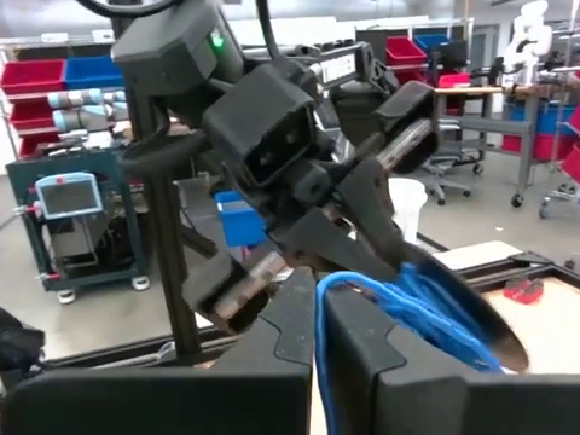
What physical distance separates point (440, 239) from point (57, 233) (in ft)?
8.17

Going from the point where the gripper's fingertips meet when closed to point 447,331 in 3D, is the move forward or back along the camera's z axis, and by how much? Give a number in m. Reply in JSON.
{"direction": "forward", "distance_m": 0.021}

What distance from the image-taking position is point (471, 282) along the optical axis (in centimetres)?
76.1

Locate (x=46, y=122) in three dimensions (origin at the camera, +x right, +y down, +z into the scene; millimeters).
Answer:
(-2172, -846, 3399)

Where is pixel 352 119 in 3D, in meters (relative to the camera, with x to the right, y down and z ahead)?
(0.045, -0.072, 0.286)

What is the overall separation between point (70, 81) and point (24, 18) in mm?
1694

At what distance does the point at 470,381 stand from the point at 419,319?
0.10 m

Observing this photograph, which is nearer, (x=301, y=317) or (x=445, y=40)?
(x=301, y=317)

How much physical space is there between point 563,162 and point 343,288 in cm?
352.8

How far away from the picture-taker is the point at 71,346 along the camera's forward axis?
1881 mm

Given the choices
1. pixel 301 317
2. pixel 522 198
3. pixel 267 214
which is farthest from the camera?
pixel 522 198

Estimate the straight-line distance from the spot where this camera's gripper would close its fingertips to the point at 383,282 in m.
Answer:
0.09

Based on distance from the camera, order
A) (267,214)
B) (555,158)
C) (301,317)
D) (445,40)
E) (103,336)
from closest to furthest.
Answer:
(301,317) → (267,214) → (103,336) → (555,158) → (445,40)

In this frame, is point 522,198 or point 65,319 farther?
point 522,198

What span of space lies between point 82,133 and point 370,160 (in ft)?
7.52

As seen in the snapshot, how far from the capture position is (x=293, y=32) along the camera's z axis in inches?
181.11

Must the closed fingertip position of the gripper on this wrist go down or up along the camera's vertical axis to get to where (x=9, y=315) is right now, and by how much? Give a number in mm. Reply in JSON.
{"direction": "down", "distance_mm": 119}

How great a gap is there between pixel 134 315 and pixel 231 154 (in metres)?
2.15

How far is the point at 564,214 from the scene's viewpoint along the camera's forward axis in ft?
9.92

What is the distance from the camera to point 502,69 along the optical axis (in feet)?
10.61

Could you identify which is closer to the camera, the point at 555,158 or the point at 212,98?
the point at 212,98

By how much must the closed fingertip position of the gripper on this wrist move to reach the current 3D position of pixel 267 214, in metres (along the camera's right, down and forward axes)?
(-0.020, -0.021, 0.112)

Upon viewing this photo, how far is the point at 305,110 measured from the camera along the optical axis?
7.49 inches

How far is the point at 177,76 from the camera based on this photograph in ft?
0.70

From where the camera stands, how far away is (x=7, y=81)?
3389 millimetres

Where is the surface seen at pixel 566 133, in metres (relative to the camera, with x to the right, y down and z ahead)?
(2.075, -0.632, 2.979)

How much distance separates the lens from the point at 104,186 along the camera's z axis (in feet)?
7.06
